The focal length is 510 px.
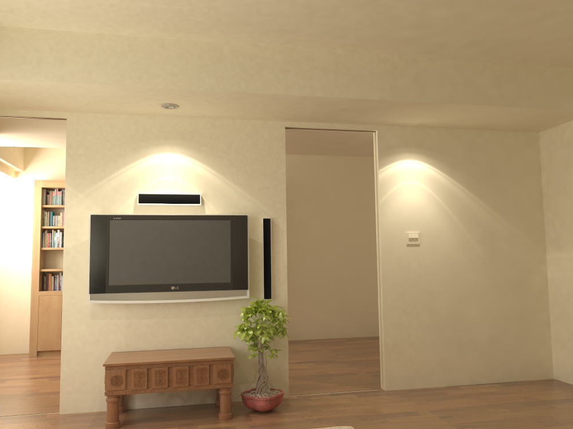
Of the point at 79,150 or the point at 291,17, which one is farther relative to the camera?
the point at 79,150

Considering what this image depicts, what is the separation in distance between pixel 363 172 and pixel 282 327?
4657 millimetres

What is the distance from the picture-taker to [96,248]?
4349mm

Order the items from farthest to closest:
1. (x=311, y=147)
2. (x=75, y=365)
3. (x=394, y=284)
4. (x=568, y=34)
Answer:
(x=311, y=147)
(x=394, y=284)
(x=75, y=365)
(x=568, y=34)

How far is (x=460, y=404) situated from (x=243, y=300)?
2102 millimetres

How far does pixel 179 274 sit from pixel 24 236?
4048 millimetres

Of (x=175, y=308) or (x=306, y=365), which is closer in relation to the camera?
(x=175, y=308)

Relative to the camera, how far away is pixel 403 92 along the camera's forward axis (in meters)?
4.33

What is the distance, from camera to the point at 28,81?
12.2 ft

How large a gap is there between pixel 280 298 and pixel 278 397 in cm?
89

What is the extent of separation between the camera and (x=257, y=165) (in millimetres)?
4818

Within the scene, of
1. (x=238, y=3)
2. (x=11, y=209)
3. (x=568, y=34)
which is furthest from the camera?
(x=11, y=209)

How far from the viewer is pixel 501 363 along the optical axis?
5.15 metres

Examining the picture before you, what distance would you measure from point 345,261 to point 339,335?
1.19 meters

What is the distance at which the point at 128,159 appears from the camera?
15.0ft

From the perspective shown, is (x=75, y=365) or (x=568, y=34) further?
(x=75, y=365)

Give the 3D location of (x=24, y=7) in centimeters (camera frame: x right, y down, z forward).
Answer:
(-177, -140, 345)

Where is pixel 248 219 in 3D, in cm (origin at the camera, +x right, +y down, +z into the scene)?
(-35, 5, 465)

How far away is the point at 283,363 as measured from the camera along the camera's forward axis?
185 inches

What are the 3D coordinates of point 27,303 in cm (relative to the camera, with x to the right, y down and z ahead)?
(-369, 128, 728)

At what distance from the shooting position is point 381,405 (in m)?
4.39

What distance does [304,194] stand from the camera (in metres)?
8.25

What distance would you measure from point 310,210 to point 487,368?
3.88 m
